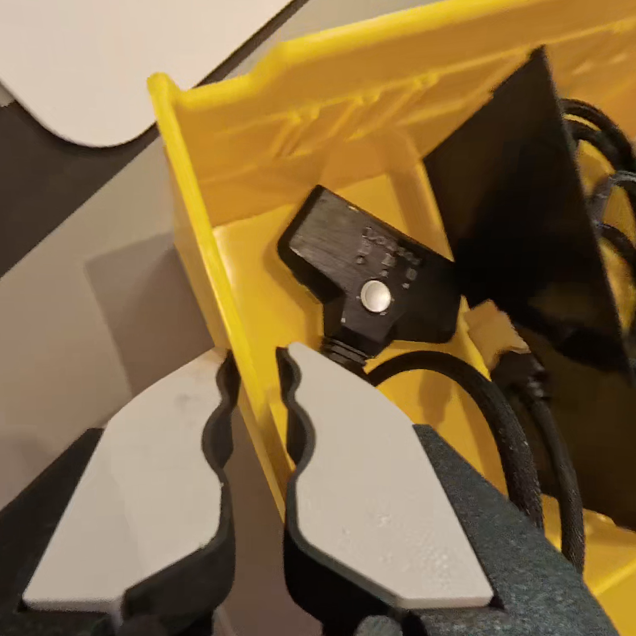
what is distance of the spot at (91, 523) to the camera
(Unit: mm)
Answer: 66
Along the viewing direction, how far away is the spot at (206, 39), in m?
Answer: 0.227
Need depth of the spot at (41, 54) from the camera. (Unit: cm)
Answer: 19.8
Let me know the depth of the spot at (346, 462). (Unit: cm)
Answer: 8.4
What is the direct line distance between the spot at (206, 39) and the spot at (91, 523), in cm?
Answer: 22.5
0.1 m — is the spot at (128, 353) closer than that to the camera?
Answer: no
